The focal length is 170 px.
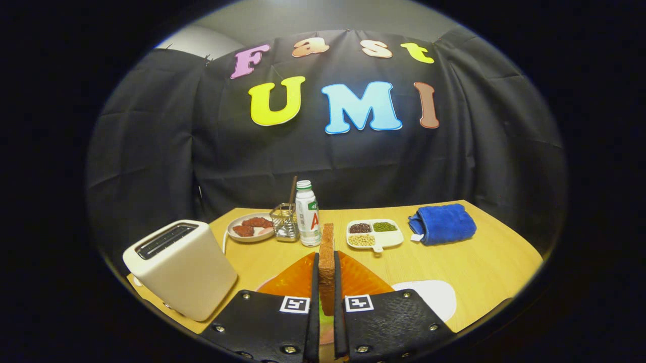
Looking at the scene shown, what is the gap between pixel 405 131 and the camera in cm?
70.0

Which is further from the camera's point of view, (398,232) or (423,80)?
(423,80)

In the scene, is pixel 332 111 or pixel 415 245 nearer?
pixel 415 245

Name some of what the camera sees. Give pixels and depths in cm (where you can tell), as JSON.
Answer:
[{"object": "bread slice", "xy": [327, 262]}, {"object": "bottle", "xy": [307, 215], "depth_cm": 42.2}, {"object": "orange plate", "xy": [298, 280], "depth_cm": 9.4}]

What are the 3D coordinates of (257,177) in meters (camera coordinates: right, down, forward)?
(-0.375, -0.063, 0.822)

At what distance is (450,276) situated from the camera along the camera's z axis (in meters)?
0.24

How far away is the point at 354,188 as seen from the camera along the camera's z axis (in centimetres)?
78.1

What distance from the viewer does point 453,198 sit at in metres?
0.74

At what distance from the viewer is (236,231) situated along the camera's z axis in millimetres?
511

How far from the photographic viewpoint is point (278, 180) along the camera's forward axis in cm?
81.2

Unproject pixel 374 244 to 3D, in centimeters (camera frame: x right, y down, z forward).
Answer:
(12.6, 17.4, 40.7)

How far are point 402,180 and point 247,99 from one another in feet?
3.26

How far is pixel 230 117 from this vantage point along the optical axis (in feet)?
2.52

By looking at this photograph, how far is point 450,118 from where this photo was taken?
2.116 ft

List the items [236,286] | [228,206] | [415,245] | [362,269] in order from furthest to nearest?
[228,206], [415,245], [236,286], [362,269]

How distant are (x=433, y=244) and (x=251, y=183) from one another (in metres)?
0.87

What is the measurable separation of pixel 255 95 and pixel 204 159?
56.3 cm

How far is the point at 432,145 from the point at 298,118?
0.70 metres
